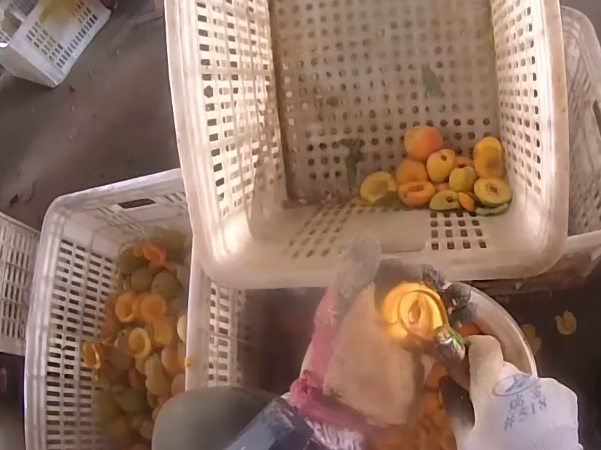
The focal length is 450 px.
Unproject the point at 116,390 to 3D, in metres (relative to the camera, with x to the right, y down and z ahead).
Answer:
(-0.341, 0.285, 0.717)

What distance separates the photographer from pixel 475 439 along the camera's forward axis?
0.241 meters

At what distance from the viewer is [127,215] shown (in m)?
0.709

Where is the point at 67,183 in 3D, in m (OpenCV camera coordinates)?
(-0.637, -0.118, 1.095)

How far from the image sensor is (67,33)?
1.226m

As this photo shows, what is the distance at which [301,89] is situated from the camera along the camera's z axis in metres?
0.642

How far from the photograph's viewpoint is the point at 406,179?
0.596m

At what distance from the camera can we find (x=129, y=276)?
79.4cm

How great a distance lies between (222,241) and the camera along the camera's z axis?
47.6cm

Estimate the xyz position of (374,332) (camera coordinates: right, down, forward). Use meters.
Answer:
(0.047, 0.069, 0.280)

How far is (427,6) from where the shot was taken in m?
0.557

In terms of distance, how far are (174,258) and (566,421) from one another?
26.52 inches

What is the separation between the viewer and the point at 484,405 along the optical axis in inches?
9.59
